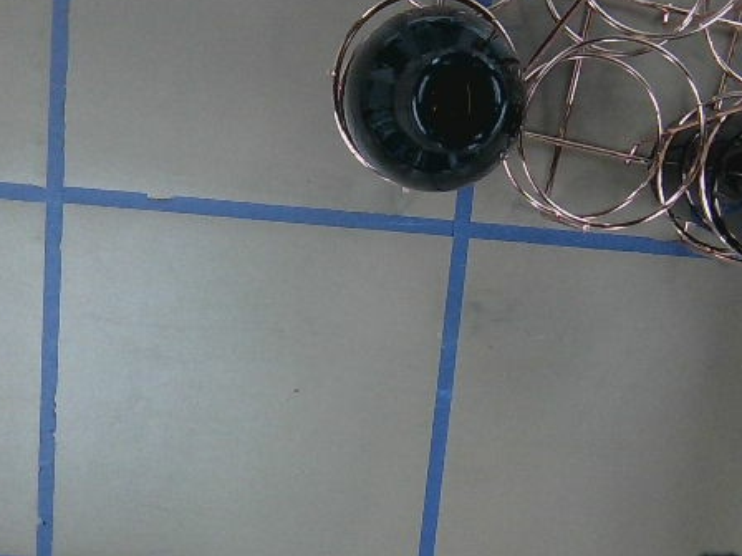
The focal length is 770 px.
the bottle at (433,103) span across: 68mm.
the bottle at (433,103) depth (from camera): 200mm.
